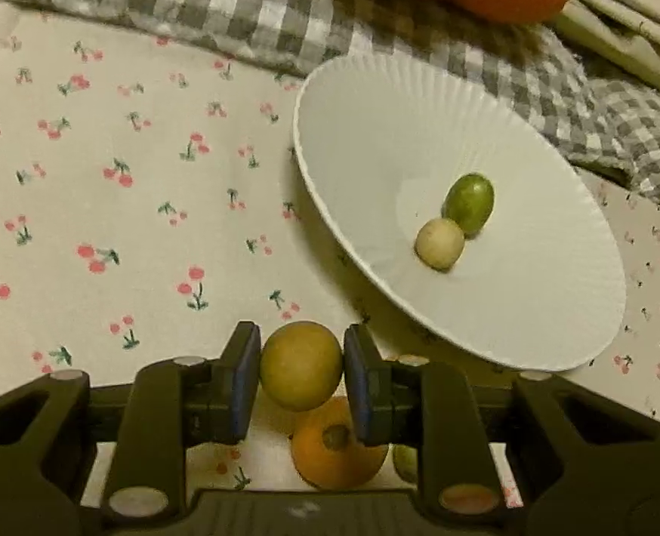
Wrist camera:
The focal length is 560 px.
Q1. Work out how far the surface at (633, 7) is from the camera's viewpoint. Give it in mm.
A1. The camera is 502 mm from the surface at (633, 7).

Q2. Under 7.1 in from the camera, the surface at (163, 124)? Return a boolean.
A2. false

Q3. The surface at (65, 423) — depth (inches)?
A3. That's 3.1 in.

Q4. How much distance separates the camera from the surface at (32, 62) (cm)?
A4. 24.9 cm.

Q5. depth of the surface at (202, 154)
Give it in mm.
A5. The depth is 258 mm.

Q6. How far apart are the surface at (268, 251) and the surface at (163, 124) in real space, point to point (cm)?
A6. Around 8.5 cm, point to point.

